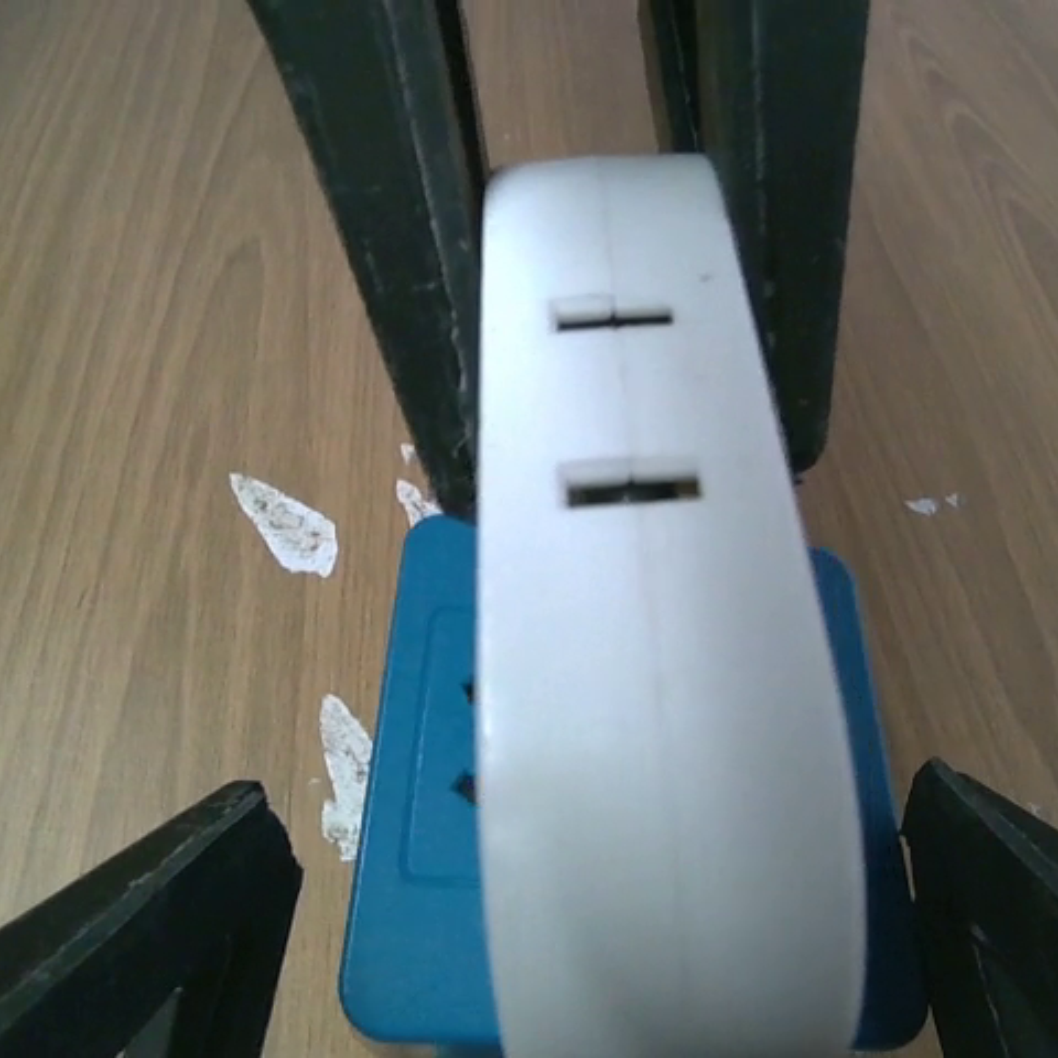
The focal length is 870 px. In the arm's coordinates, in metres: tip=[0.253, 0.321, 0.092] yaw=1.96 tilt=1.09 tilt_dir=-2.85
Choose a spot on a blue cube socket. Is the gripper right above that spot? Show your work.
Blue cube socket: pixel (417, 979)
Going straight down, the gripper lands at: (598, 828)
Offset right in the picture ≈ -0.018 m
Offset up in the picture ≈ -0.017 m
Picture right, in the arm's axes = (cos(yaw), sin(yaw)) = (cos(1.96), sin(1.96)) = (-0.379, 0.925)
Picture up, in the arm's axes = (-sin(yaw), cos(yaw)) = (-0.925, -0.379)
Move = offset right · picture right + offset up · picture up = -0.018 · (-0.379, 0.925) + (-0.017) · (-0.925, -0.379) = (0.023, -0.010) m
Goal = tip + move = (0.253, 0.321) + (0.023, -0.010) = (0.276, 0.311) m
Distance to move = √(0.023² + (-0.010)²) = 0.025 m
Lined up (within 0.02 m)? 0.025 ≥ 0.02, so no
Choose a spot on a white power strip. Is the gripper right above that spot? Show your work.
White power strip: pixel (671, 825)
Going straight down, the gripper lands at: (598, 828)
Offset right in the picture ≈ -0.006 m (measured parallel to the ground, though from here the point appears right of the landing spot)
Offset up in the picture ≈ -0.017 m
Picture right, in the arm's axes = (cos(yaw), sin(yaw)) = (cos(1.96), sin(1.96)) = (-0.379, 0.925)
Picture up, in the arm's axes = (-sin(yaw), cos(yaw)) = (-0.925, -0.379)
Move = offset right · picture right + offset up · picture up = -0.006 · (-0.379, 0.925) + (-0.017) · (-0.925, -0.379) = (0.018, 0.001) m
Goal = tip + move = (0.253, 0.321) + (0.018, 0.001) = (0.271, 0.322) m
Distance to move = √(0.018² + 0.001²) = 0.018 m
Lined up (within 0.02 m)? 0.018 < 0.02, so yes
